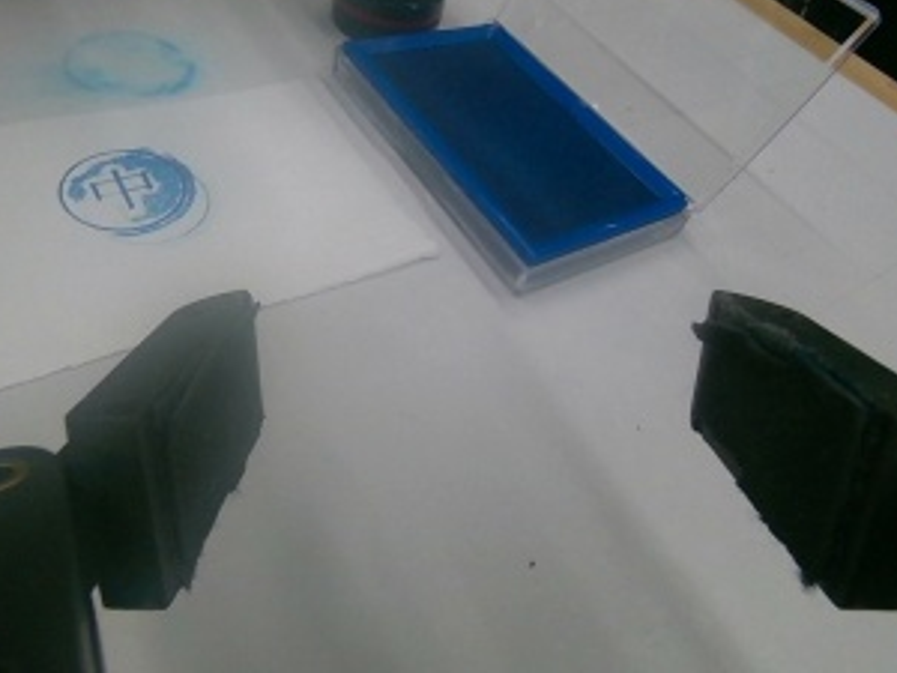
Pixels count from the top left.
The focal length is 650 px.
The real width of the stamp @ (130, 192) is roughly 4.4 centimetres.
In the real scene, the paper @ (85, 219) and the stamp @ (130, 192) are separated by 1.8 centimetres, point to point.
